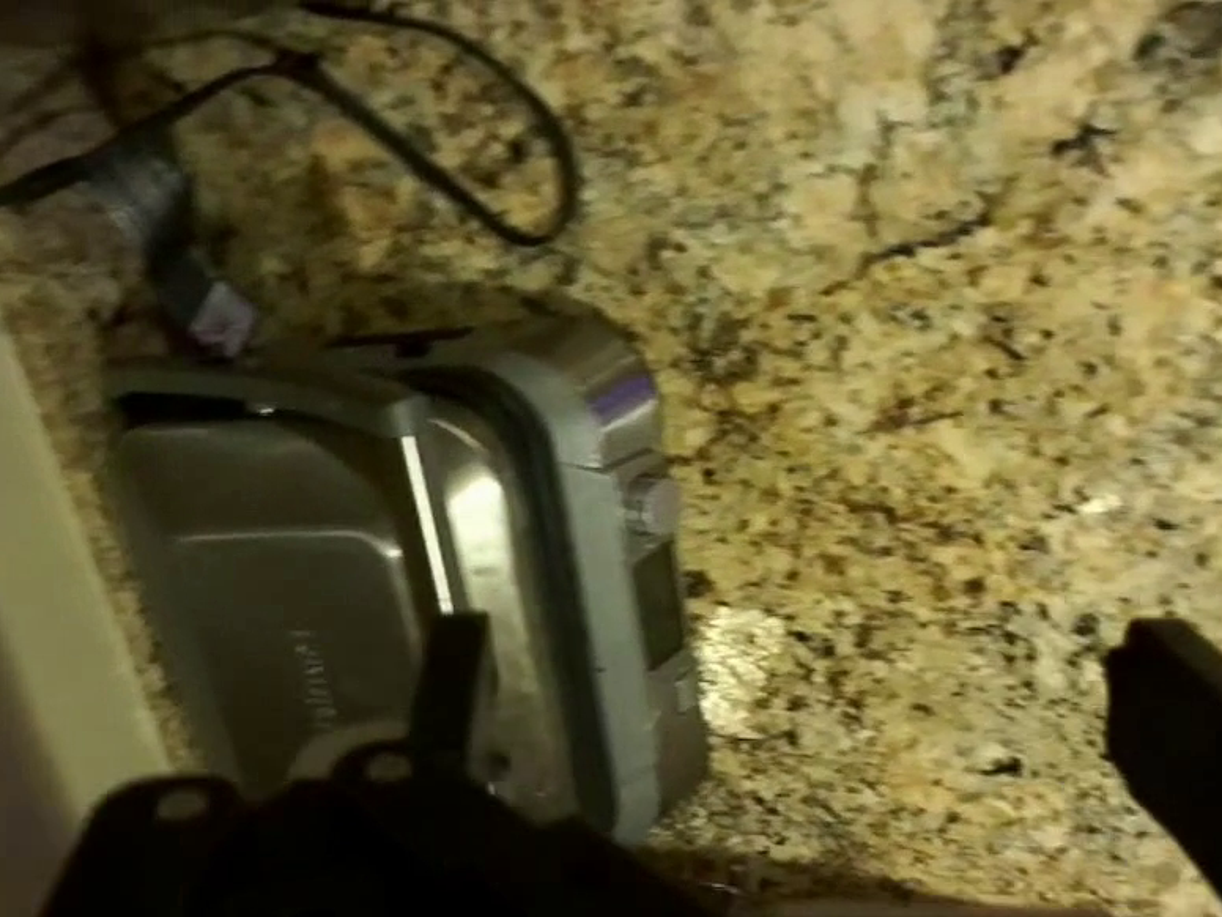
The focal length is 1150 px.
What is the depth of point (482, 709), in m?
0.139
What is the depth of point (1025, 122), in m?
0.486
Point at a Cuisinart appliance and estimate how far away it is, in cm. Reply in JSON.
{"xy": [429, 501], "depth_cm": 44.0}
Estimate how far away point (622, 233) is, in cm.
57.3
